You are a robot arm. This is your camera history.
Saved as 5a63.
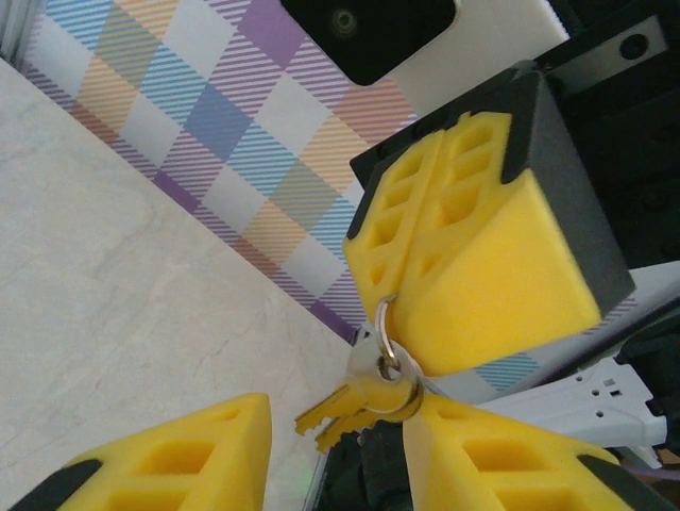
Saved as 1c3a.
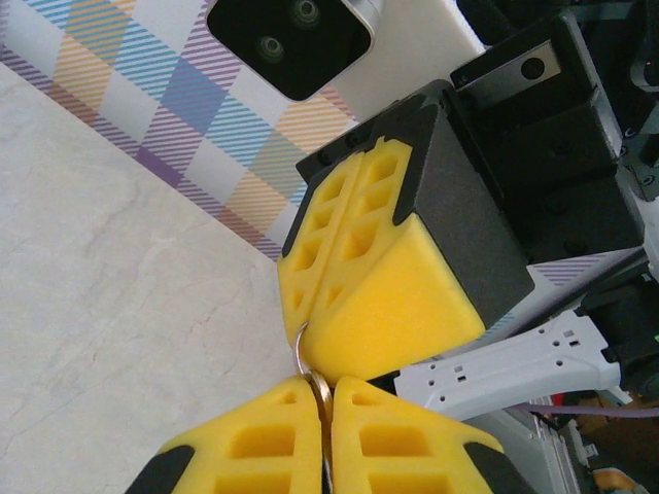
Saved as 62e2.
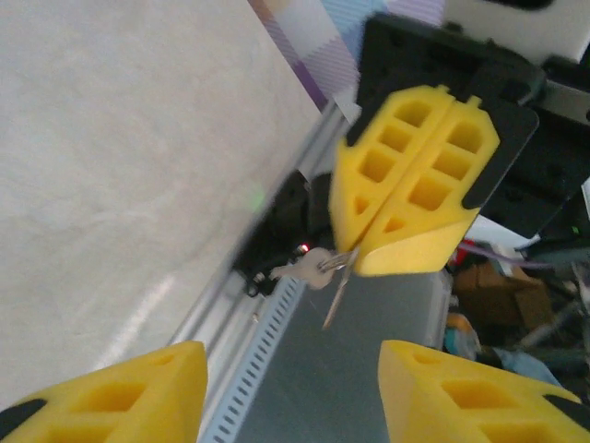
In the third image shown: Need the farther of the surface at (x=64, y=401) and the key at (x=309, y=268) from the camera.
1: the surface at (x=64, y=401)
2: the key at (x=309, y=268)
2
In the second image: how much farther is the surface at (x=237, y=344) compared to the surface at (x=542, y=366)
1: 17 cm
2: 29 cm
1
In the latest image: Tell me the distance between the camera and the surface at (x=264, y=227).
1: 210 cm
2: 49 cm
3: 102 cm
2
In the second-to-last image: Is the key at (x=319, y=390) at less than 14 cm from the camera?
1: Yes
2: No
1
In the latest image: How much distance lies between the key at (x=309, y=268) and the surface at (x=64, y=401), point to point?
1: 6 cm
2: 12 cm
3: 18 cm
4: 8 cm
4
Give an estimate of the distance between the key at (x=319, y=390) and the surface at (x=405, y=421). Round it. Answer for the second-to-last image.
2 cm
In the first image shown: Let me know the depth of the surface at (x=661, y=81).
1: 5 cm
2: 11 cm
2
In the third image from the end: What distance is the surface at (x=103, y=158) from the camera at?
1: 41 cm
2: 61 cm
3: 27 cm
2
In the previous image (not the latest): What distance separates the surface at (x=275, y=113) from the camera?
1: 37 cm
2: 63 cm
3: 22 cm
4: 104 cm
2
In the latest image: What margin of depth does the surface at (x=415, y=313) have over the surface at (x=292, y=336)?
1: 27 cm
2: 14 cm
1
